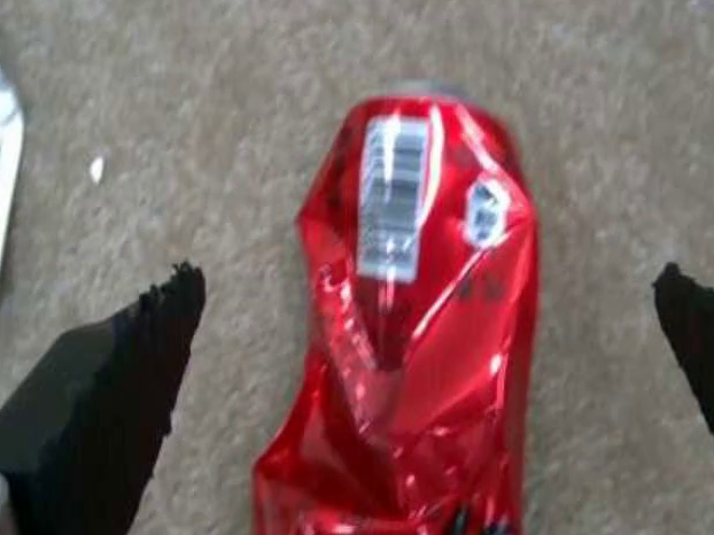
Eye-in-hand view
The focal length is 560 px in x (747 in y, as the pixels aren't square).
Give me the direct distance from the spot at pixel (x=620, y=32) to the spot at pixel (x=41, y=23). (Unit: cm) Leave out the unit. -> 23.0
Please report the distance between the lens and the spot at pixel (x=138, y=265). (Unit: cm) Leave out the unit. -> 20.2
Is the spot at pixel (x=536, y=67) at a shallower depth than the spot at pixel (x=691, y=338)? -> no
